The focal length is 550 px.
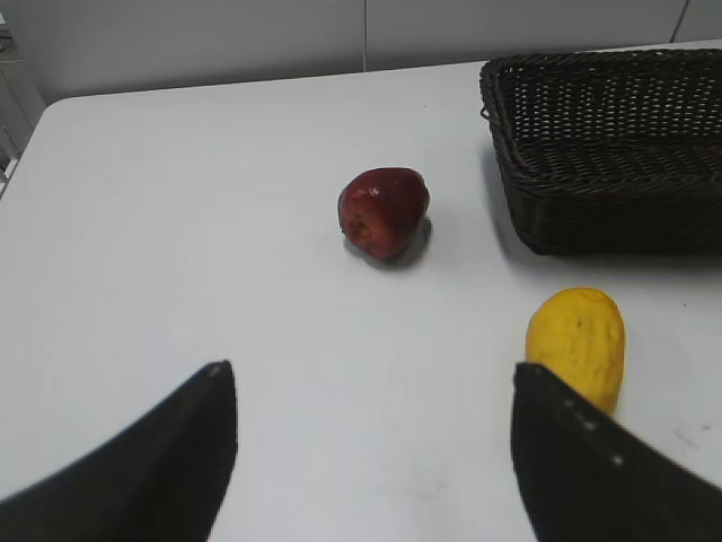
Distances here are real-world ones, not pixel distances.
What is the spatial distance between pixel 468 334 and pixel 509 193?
0.124m

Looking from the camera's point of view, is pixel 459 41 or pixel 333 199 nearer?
pixel 333 199

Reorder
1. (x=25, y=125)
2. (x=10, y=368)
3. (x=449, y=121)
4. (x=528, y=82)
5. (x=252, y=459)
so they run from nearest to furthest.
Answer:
(x=252, y=459) → (x=10, y=368) → (x=528, y=82) → (x=449, y=121) → (x=25, y=125)

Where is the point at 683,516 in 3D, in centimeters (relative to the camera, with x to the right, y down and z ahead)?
(3.8, 3.1, 6.6)

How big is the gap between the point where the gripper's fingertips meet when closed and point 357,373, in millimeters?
289

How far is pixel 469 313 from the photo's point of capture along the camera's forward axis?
440 mm

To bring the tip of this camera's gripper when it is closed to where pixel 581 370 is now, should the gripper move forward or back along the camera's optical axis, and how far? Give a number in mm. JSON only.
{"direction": "forward", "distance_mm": 224}

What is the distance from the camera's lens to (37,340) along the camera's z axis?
0.430 m

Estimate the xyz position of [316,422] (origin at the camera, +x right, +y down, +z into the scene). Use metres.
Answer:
(-0.033, 0.114, 0.379)

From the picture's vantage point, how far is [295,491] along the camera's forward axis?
0.348 m

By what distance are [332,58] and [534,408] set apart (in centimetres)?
65.9

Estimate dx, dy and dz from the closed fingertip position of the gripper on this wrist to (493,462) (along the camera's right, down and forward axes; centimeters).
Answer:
(8.1, 10.1, 23.8)

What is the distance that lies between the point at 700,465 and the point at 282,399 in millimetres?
275

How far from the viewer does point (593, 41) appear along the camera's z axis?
2.393 feet

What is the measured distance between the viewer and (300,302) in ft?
1.476

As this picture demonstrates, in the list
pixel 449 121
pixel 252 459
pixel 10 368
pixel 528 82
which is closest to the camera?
pixel 252 459

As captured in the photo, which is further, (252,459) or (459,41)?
(459,41)

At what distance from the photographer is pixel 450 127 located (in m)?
0.613

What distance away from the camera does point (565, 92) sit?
533 millimetres

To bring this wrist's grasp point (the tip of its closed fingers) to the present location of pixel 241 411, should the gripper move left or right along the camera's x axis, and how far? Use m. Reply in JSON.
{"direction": "left", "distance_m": 0.087}

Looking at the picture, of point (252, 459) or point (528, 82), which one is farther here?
point (528, 82)

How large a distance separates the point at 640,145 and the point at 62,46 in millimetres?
641

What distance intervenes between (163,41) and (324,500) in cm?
55.0

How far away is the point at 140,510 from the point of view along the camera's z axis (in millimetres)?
74

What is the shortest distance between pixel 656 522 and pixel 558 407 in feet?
0.103

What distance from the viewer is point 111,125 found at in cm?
62.7

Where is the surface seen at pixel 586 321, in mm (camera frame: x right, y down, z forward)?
(146, 43, 367)
